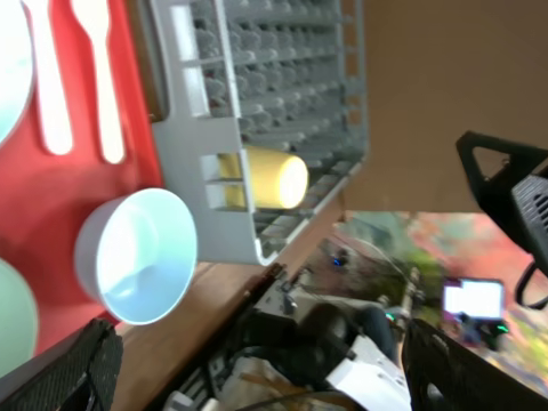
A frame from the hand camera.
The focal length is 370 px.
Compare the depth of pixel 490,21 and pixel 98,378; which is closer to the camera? Closer: pixel 98,378
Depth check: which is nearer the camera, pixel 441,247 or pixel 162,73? Pixel 162,73.
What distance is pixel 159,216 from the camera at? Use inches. Looks like 14.0 inches.
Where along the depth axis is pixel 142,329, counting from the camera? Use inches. The depth is 14.7 inches.
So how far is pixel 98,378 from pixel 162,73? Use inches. 12.5 inches
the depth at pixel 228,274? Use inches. That's 20.1 inches.
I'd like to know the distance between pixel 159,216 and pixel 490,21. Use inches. ~27.7 inches
